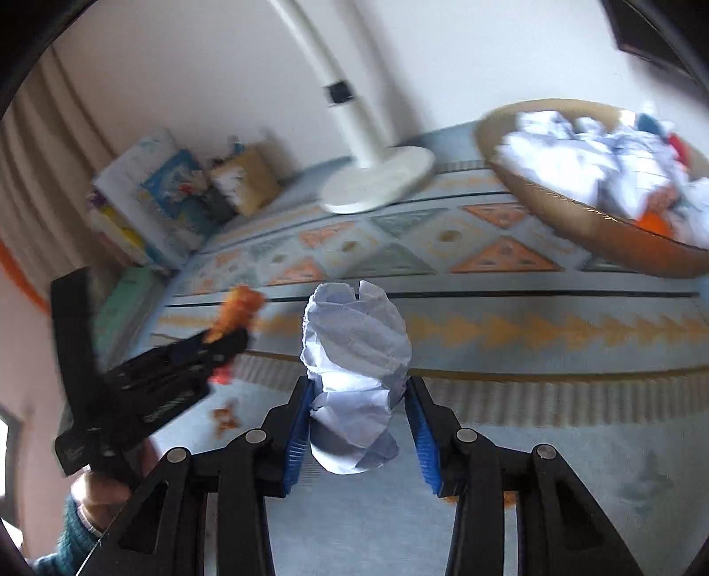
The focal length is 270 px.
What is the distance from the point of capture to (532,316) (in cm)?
14.2

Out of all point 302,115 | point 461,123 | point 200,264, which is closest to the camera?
point 461,123

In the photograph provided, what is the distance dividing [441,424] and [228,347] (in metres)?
0.15

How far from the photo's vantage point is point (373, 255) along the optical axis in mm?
239

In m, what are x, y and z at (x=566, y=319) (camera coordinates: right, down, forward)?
(0.125, 0.003, 0.130)

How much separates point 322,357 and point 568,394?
0.13m

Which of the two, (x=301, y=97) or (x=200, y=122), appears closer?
(x=301, y=97)

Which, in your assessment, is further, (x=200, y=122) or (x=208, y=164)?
(x=208, y=164)

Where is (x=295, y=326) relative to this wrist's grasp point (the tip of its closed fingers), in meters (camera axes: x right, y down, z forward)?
(-0.054, -0.025, 0.097)

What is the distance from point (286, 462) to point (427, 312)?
136 millimetres

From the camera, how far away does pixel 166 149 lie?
42.7cm

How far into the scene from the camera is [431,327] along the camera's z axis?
0.559 ft

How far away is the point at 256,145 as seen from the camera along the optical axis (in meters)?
0.43

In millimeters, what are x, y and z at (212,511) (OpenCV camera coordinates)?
(-111, 152, 147)

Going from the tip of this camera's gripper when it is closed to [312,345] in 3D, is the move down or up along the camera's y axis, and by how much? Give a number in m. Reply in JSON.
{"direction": "up", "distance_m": 0.024}

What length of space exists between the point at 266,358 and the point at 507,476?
0.653 feet

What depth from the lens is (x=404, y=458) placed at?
0.13 metres

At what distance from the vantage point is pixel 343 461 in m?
0.10

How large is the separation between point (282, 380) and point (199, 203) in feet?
1.71

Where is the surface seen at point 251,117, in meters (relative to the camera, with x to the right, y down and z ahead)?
(-0.196, -0.360, 0.378)

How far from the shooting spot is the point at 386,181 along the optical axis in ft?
0.95

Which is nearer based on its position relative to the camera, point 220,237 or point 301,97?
point 301,97

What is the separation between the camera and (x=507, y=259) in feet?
0.57

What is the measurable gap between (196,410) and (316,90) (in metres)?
0.46

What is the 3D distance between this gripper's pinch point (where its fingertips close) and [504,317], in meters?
0.10

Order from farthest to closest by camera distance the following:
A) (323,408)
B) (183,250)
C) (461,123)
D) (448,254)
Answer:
1. (183,250)
2. (461,123)
3. (448,254)
4. (323,408)

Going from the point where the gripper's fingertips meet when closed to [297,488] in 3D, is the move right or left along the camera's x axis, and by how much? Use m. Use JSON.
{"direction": "left", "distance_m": 0.038}
